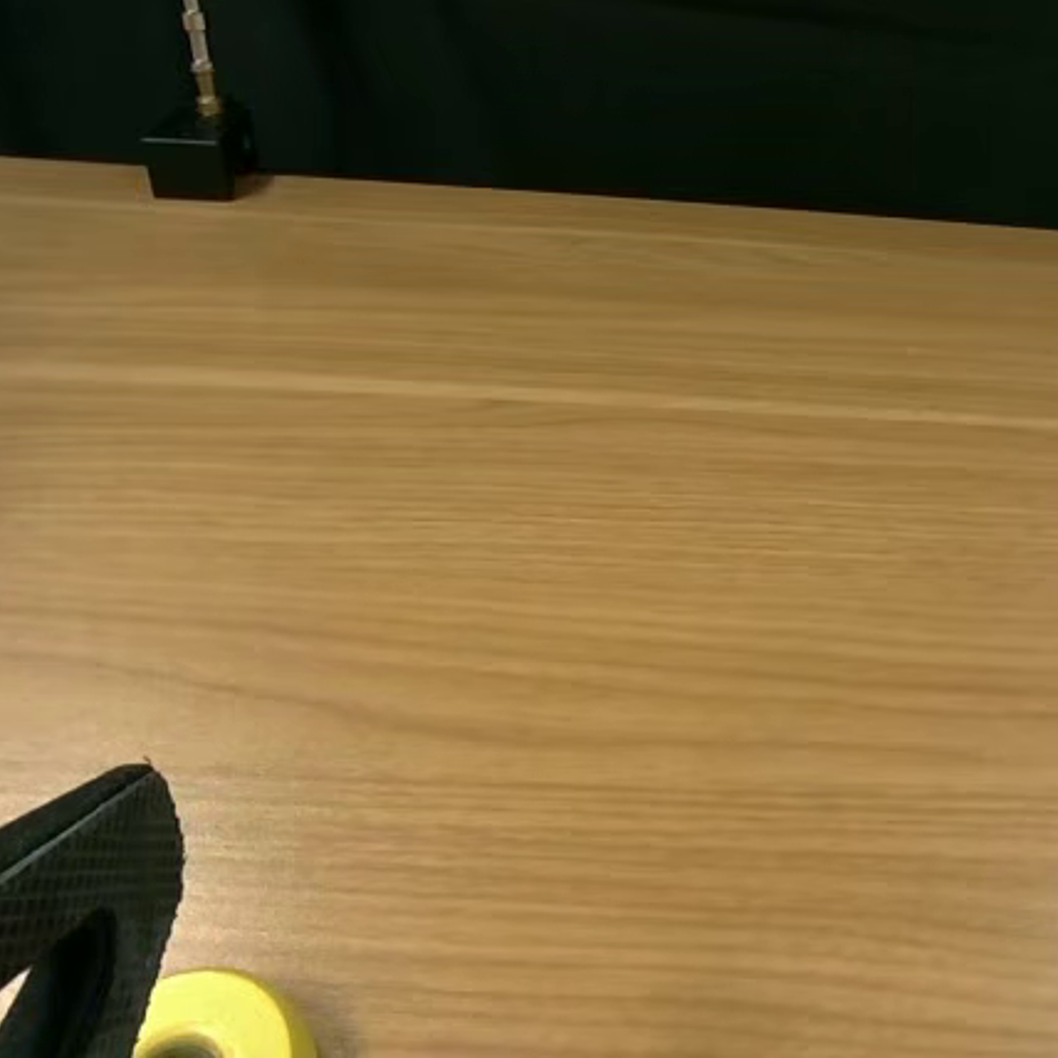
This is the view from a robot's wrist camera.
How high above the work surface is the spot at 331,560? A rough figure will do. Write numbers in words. zero centimetres
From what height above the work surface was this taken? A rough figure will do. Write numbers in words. twenty-three centimetres
